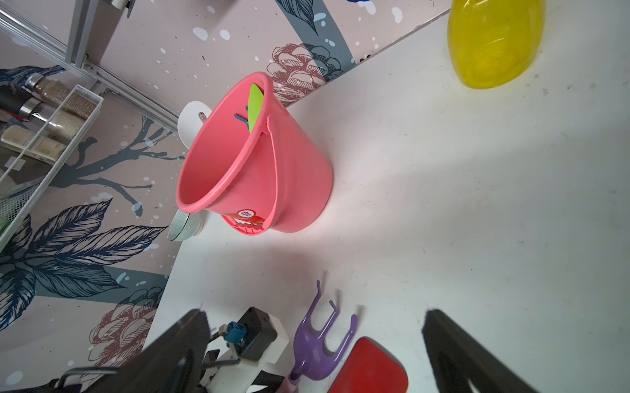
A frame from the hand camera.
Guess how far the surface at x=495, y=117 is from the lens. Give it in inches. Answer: 10.5 inches.
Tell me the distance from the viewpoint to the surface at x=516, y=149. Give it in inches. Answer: Around 9.5 inches.
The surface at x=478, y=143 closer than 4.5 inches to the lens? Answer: no
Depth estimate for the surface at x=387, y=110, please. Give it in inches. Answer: That's 15.0 inches.
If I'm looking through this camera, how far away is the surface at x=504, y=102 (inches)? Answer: Somewhere near 10.5 inches.
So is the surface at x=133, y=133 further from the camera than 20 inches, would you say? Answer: yes
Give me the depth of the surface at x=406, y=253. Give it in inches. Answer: The depth is 10.6 inches.
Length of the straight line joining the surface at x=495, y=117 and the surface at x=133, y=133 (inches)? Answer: Straight line: 36.4 inches.
